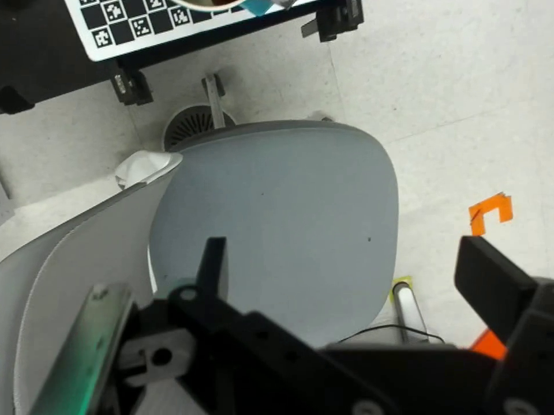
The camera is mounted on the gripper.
Which sits further from the lens, point [440, 299] or point [293, 282]?
Answer: point [440, 299]
Which sits further from the lens, point [503, 213] or point [365, 32]?
Answer: point [503, 213]
I'd like the distance from the camera to point [412, 272]. I need it in metres. Leave out the unit.
Answer: 1.5
What's the camera's distance to point [410, 316], in metres? Leave out the unit.
Answer: 1.5
What is the Euclidean distance between point [410, 316] and point [435, 191], in metres? Leave out the unit.
Answer: 0.5
Find the depth of point [435, 191]. I need it in metres. Leave out the unit.
Answer: 1.4
